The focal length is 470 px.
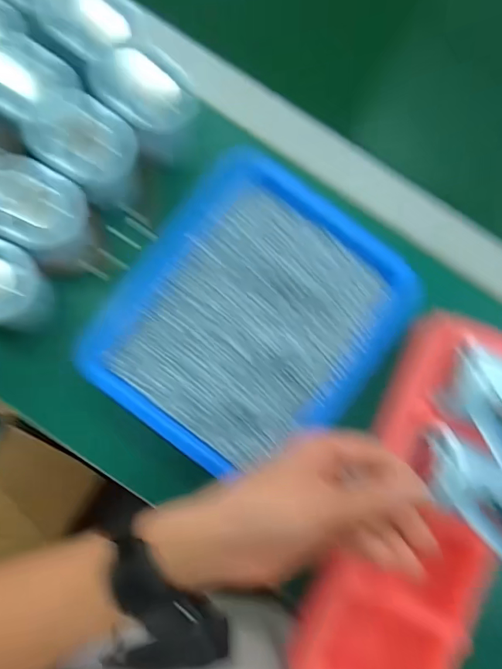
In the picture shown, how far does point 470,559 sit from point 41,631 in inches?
11.99

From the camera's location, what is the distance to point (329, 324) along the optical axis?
36.8 cm

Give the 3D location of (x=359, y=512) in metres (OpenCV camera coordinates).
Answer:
(0.063, 0.104, 0.268)

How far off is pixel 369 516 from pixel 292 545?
4.8cm

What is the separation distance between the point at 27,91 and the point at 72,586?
0.359 m

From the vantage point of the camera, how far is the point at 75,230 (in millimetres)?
334

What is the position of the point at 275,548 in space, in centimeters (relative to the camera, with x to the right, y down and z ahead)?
(1.4, 12.5, 26.5)

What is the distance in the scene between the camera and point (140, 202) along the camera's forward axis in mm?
386

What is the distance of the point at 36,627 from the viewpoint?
0.297 meters

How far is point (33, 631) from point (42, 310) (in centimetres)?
22.1

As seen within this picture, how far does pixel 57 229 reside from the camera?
32.6 cm

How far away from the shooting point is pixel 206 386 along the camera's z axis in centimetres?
35.7

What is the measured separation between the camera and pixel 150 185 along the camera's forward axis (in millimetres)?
386

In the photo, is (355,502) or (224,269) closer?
(355,502)

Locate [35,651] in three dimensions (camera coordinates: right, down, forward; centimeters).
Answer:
(-14.3, 21.1, 29.1)

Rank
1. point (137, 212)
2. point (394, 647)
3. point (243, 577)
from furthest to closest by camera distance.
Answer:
point (137, 212) → point (394, 647) → point (243, 577)

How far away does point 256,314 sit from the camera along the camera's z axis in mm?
371

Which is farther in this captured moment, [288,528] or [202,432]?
[202,432]

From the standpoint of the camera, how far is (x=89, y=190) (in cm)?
34.0

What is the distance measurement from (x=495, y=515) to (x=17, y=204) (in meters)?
0.366

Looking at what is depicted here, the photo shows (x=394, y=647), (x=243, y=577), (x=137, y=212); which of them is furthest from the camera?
(x=137, y=212)

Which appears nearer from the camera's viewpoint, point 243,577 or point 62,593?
point 243,577

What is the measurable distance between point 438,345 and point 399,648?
8.24 inches
